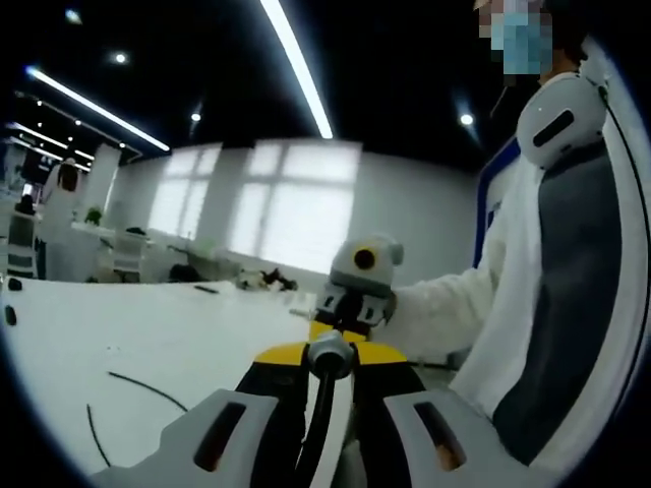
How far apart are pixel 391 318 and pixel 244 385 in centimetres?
27.9

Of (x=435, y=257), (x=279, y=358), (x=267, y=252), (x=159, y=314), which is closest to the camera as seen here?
(x=279, y=358)

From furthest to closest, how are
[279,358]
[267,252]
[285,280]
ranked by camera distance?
[267,252]
[285,280]
[279,358]

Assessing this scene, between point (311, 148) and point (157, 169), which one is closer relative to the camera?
point (311, 148)

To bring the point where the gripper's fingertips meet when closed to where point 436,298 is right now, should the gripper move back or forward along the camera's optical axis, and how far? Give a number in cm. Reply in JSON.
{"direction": "forward", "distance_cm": 19.5}

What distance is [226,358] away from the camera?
0.543 metres

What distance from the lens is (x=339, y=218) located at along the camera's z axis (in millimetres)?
2586

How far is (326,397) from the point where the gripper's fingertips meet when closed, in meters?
0.041

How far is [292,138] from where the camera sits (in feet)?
9.270

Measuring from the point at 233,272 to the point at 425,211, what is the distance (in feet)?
7.838

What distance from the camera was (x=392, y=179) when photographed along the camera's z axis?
8.279 ft

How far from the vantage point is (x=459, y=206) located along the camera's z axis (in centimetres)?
232.3

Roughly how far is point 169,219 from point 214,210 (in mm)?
1123

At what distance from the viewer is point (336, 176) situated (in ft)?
8.710

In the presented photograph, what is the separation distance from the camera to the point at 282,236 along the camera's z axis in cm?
267.6

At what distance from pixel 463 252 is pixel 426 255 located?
498 mm

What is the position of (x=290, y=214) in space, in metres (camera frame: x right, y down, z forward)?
(-0.479, -0.395, 2.693)

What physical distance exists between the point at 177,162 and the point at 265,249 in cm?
273.2

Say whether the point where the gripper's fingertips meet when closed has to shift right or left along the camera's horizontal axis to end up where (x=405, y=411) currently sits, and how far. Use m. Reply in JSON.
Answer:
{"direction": "right", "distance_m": 0.019}

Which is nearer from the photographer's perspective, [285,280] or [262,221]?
[285,280]

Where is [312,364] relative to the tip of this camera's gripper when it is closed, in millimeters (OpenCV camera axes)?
(-11, -2, -25)

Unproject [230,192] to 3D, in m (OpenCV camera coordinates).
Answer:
(-1.440, -0.772, 2.884)

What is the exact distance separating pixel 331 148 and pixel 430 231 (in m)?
1.677

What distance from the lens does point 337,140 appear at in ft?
8.910

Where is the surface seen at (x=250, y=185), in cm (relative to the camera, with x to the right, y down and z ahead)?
(-109.6, -84.4, 283.9)

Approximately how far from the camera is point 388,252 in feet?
0.824

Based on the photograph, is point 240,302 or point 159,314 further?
point 240,302
